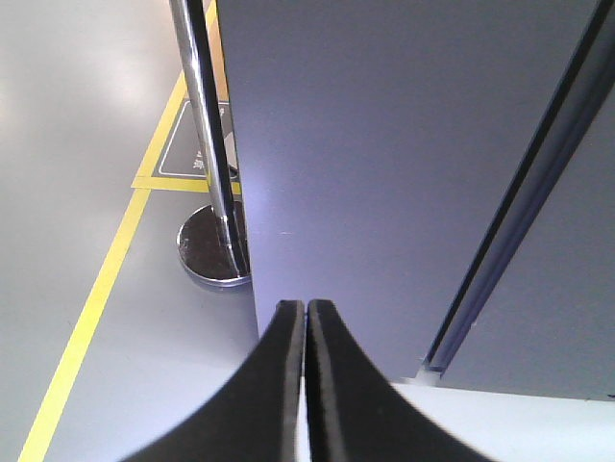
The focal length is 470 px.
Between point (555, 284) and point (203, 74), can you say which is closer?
point (555, 284)

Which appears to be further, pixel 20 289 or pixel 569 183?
pixel 20 289

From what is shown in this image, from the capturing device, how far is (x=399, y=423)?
2.68 inches

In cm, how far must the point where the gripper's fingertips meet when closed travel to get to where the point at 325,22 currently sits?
43.1

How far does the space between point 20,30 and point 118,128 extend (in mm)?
1054

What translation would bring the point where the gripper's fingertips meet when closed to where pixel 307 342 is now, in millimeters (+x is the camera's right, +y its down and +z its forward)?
(0, -4, -19)

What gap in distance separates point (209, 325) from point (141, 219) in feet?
1.508

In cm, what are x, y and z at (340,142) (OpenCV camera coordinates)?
(4.1, -9.4, 60.2)

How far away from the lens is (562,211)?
0.662m

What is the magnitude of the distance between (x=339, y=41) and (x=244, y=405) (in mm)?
479

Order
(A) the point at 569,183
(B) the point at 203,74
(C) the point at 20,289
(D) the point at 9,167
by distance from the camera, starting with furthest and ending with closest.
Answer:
(D) the point at 9,167 > (C) the point at 20,289 > (B) the point at 203,74 > (A) the point at 569,183

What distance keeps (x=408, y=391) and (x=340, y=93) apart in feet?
2.806

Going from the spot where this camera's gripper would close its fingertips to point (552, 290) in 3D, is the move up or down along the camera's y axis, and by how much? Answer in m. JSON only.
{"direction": "down", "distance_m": 0.091}

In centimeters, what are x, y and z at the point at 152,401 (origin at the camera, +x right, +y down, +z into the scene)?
(-37.2, 43.9, 114.4)

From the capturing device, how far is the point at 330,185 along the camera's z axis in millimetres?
658

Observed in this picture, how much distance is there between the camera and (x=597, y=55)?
0.485m

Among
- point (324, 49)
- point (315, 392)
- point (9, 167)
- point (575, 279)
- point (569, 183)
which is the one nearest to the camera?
point (315, 392)

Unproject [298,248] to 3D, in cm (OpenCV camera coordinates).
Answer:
(-1.6, 5.1, 77.2)

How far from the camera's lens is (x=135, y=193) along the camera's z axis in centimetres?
159.4

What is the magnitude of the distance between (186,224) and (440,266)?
0.877 m

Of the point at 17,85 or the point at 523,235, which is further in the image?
the point at 17,85

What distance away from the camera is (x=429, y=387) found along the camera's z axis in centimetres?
116.3

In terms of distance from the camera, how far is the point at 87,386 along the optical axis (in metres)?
1.175

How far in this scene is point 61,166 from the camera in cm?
169.7

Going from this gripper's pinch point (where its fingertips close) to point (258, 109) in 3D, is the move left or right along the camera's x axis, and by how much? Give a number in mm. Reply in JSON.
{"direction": "left", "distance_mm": 60}

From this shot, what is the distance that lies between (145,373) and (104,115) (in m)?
1.122

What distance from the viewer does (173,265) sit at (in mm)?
1402
